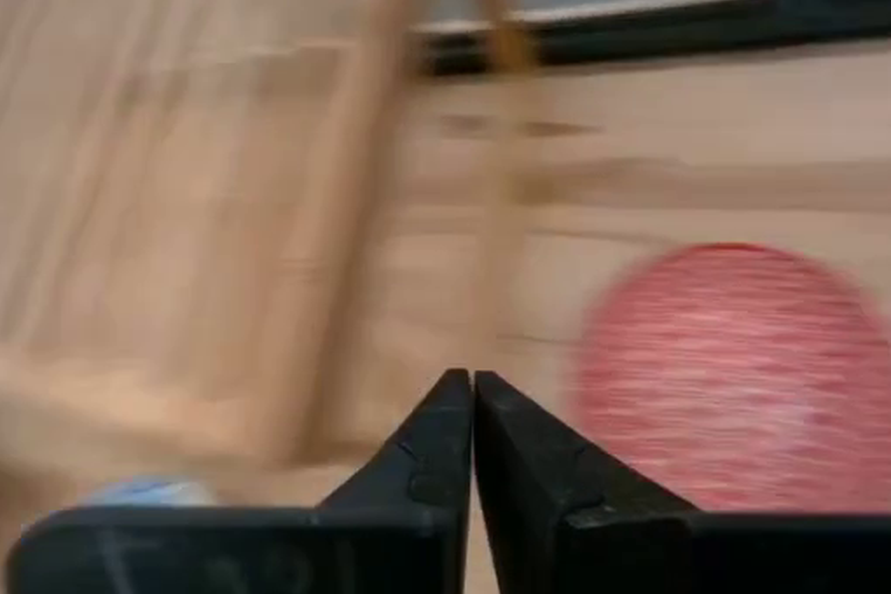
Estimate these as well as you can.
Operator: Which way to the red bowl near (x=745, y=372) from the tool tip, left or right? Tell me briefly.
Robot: Right.
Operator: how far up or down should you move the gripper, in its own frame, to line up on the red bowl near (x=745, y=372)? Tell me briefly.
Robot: You'd move 3.0 inches down.
